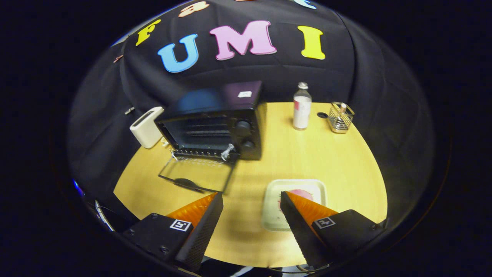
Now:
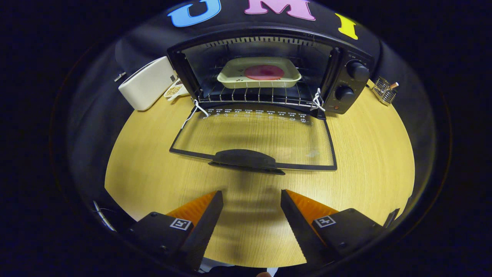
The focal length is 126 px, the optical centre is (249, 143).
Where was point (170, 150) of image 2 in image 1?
[159, 175]
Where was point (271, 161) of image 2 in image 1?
[195, 185]
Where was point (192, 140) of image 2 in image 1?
[171, 172]
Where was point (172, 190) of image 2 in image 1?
[156, 197]
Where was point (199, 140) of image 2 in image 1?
[175, 173]
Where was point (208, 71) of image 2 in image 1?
[181, 132]
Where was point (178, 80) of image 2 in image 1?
hidden
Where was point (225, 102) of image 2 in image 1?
[185, 153]
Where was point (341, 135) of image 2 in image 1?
[256, 173]
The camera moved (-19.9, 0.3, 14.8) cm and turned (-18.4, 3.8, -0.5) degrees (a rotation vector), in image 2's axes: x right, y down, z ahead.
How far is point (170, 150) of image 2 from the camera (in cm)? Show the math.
In image 1: (159, 175)
Lens distortion: too large to triangulate
Depth by eye ≈ 22.7 cm
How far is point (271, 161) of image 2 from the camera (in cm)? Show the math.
In image 1: (195, 185)
Lens distortion: too large to triangulate
Depth by eye ≈ 17.6 cm
